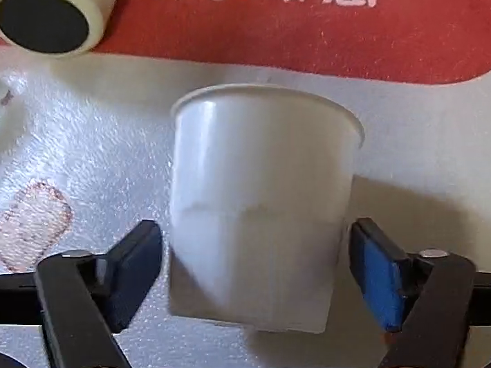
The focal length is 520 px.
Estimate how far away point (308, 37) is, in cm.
24.1
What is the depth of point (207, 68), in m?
0.25
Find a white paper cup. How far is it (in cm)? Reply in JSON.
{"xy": [263, 160], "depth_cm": 12.2}
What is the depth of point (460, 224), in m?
0.17
